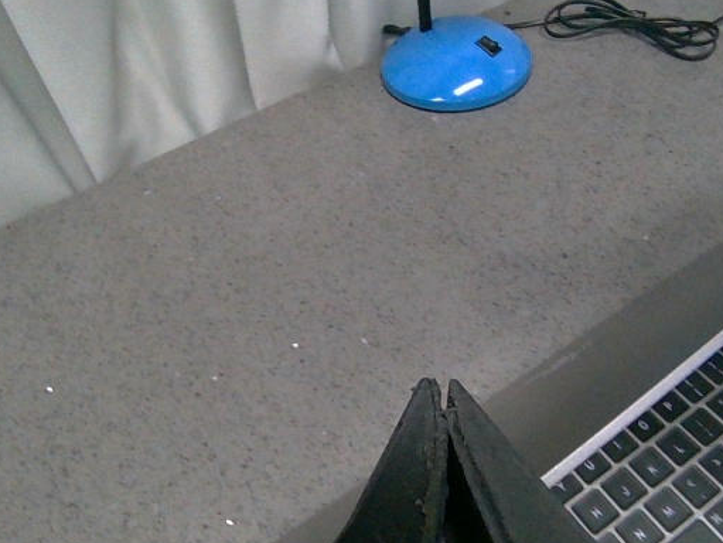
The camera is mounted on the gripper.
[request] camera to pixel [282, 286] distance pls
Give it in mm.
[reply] 404 mm
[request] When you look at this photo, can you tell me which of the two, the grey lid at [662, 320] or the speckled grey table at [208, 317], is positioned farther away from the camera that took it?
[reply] the speckled grey table
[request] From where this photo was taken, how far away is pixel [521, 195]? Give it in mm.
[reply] 425 mm
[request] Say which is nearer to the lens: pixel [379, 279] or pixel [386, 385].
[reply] pixel [386, 385]
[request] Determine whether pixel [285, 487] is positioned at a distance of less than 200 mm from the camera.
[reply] no
